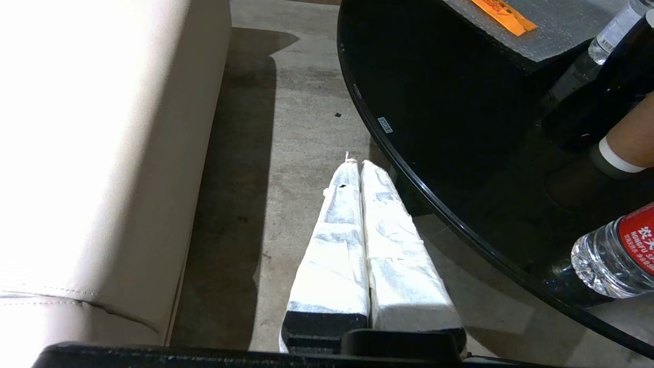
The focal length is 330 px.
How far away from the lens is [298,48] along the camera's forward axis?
44.53 inches

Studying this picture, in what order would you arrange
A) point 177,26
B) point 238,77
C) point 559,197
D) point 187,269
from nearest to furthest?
point 559,197, point 177,26, point 187,269, point 238,77

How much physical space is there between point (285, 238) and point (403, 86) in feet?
1.512

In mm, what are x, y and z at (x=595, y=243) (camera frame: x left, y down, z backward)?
(-250, 50, -305)

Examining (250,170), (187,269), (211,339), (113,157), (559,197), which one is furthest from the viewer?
(250,170)

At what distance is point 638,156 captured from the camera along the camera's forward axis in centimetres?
38.7

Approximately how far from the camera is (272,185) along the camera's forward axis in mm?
845

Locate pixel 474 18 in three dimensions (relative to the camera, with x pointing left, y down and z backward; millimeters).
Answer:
(-252, -291, -557)

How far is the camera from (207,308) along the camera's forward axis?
26.85 inches

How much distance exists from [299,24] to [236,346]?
106.3 centimetres

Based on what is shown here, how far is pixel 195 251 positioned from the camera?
2.417ft

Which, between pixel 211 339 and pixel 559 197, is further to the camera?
pixel 211 339

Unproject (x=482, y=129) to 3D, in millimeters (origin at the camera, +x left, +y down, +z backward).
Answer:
(-203, -78, -429)

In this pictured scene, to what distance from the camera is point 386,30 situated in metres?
0.516

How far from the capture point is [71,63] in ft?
1.311

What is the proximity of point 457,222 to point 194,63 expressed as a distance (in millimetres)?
479

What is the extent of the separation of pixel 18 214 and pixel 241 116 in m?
0.682

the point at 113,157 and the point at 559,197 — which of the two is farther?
the point at 559,197

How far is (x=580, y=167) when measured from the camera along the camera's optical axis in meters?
0.415

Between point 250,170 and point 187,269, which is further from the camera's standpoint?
point 250,170

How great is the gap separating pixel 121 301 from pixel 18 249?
0.329 ft

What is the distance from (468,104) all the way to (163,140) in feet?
1.346

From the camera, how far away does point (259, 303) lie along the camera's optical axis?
0.698 m
